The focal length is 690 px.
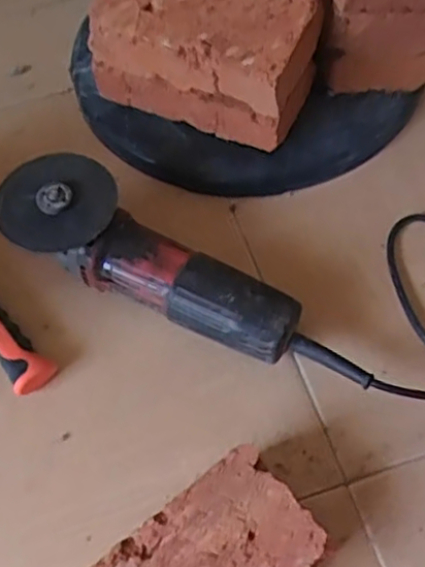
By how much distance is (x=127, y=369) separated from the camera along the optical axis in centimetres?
58.4

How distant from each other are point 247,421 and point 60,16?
0.530 metres

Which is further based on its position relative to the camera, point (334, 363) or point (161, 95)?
point (161, 95)

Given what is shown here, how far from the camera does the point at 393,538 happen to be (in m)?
0.516

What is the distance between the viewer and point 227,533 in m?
0.477

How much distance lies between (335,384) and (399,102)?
31.7 centimetres

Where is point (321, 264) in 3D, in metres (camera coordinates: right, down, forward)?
(0.102, -0.017, 0.645)

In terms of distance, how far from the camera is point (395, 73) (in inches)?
26.52

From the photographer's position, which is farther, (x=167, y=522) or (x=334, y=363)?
(x=334, y=363)

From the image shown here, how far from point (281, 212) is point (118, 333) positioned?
0.645 feet

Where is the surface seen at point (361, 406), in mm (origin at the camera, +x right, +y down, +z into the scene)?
(122, 101, 566)

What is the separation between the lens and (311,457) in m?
0.547

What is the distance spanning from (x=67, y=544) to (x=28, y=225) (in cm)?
25.1

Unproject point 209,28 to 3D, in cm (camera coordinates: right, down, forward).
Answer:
(-0.2, -21.4, 58.0)

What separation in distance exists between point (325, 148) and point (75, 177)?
0.818 feet

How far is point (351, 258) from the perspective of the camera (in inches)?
25.40

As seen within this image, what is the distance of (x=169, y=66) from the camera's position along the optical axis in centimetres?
60.4

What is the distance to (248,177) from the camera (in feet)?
2.209

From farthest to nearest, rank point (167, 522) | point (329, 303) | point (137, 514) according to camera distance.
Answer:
point (329, 303)
point (137, 514)
point (167, 522)

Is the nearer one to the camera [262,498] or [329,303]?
[262,498]

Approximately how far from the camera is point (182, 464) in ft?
1.818

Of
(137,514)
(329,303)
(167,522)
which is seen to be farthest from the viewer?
(329,303)

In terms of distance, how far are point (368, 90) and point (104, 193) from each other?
29.5cm
